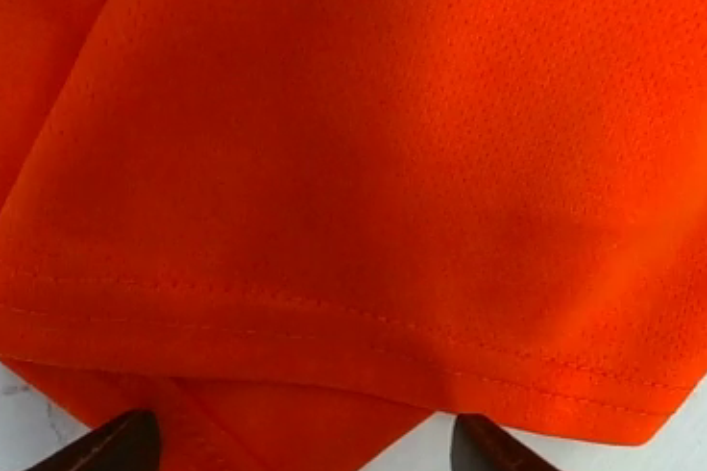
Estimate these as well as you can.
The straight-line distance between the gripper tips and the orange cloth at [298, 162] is 0.052 metres.
